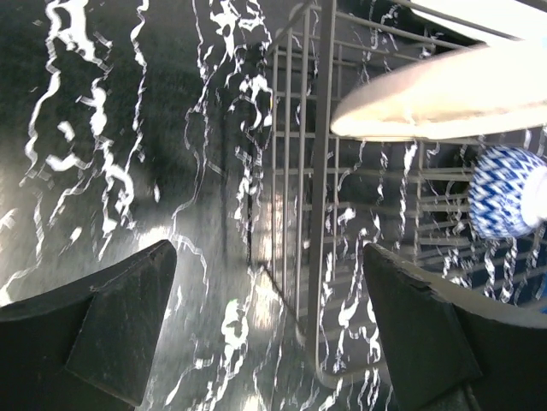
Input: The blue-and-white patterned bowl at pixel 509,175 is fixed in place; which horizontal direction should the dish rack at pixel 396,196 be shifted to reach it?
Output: Right
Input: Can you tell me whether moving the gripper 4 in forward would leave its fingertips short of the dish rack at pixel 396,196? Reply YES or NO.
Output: YES
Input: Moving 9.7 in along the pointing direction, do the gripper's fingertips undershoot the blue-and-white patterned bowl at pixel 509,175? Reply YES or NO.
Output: NO
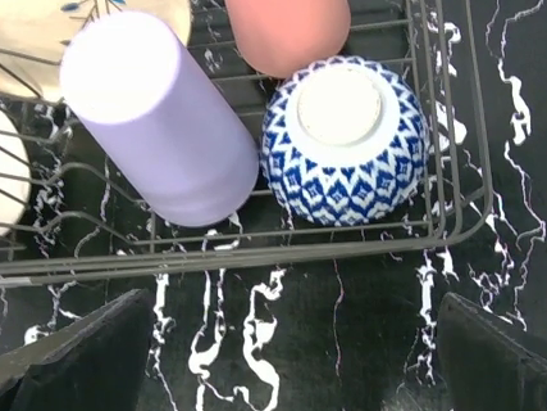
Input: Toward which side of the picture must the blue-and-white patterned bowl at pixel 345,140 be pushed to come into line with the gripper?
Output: Left
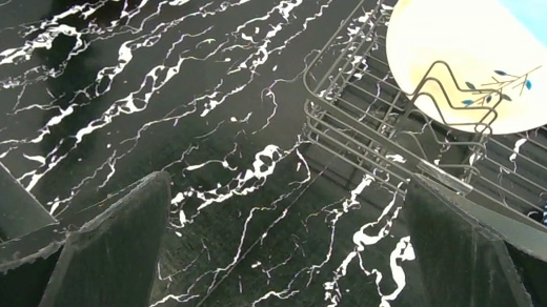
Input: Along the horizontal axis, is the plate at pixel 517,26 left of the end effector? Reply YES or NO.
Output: NO
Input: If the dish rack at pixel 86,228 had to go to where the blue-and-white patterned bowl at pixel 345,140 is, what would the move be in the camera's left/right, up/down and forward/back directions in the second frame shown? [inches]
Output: 7.5 in right, 1.9 in up, 3.7 in back
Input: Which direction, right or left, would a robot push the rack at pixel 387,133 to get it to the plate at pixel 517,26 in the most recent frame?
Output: Right
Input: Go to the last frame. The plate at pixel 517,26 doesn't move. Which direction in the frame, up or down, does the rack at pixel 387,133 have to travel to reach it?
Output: Up
